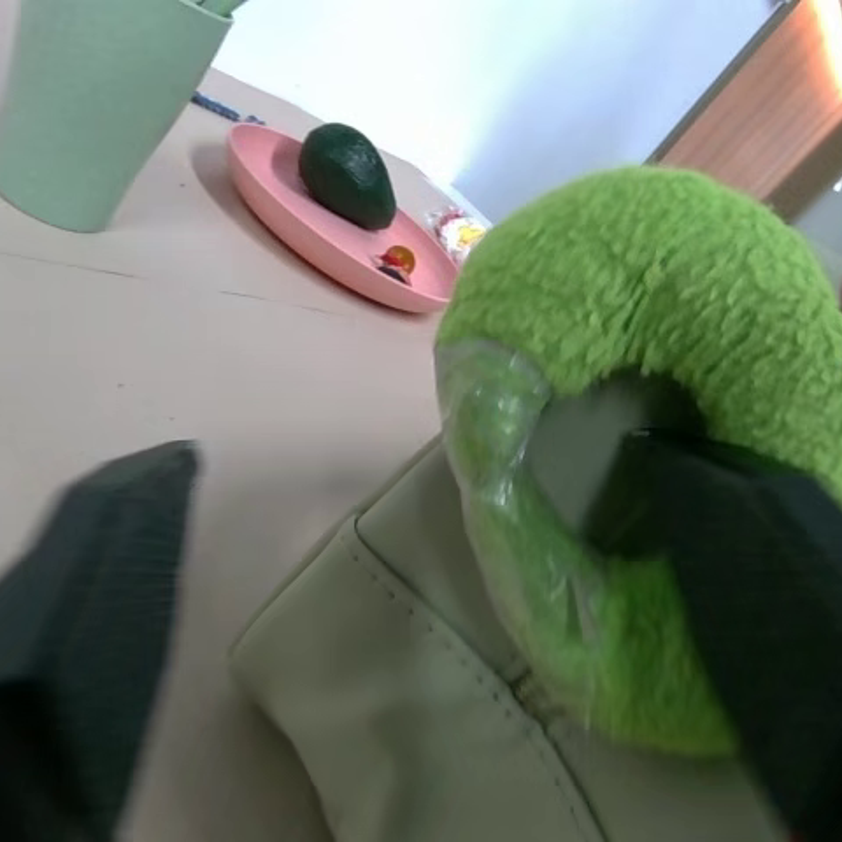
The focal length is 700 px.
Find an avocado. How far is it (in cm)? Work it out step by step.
Position in the image: (344, 174)
Edges: (302, 147), (394, 198)
Span in pixels = sqrt((394 - 302)^2 + (198 - 147)^2) = 105 px
Actual span: about 7.4 cm
Depth = focal length * actual span / span in pixels = 700 * 7.4 / 105 = 49.3 cm
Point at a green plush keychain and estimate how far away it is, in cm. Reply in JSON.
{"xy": [656, 271], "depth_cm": 9.5}
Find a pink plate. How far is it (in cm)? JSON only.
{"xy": [332, 244], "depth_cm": 40.2}
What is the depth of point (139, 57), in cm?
25.0
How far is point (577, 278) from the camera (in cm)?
9.5
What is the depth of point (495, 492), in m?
0.097
